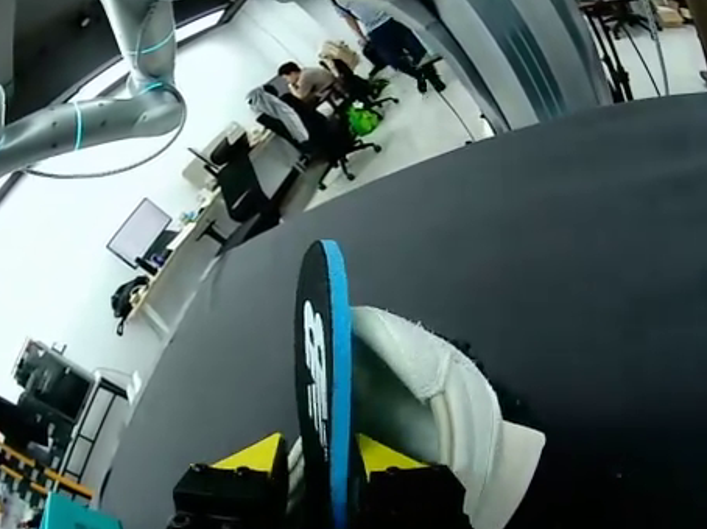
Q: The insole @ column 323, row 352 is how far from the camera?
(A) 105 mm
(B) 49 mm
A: (A) 105 mm
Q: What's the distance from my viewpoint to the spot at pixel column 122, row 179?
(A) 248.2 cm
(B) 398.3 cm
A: (A) 248.2 cm
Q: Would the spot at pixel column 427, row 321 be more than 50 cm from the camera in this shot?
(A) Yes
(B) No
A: (B) No
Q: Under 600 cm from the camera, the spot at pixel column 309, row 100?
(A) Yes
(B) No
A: (A) Yes
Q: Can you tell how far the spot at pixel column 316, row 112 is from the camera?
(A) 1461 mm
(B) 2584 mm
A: (B) 2584 mm
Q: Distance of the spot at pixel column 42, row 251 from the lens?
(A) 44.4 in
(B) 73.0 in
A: (B) 73.0 in
